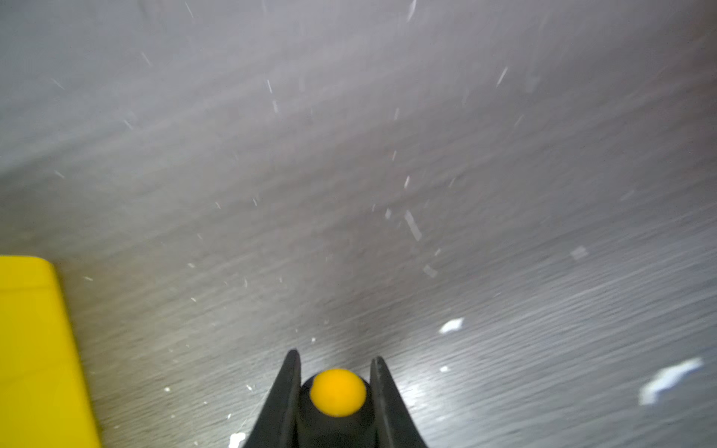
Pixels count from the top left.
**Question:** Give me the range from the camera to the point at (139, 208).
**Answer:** 0.154 metres

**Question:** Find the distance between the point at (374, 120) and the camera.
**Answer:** 0.151 metres

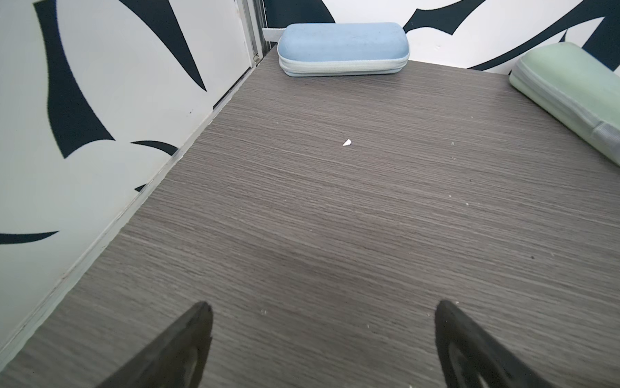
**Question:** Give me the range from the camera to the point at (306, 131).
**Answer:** 0.255 metres

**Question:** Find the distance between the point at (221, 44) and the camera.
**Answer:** 0.341 metres

